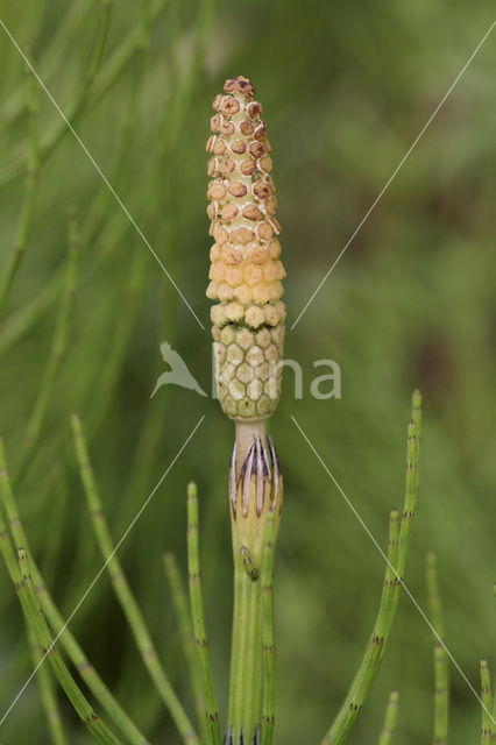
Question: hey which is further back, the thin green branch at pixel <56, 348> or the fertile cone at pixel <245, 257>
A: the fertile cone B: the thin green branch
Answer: B

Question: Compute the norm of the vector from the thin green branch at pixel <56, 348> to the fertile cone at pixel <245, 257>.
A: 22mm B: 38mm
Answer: B

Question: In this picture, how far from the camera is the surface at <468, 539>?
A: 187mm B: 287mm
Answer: A

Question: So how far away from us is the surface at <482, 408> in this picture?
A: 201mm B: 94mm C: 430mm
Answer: A

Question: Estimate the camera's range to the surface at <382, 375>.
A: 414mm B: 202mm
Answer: B

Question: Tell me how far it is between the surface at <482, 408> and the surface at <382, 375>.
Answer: 16mm

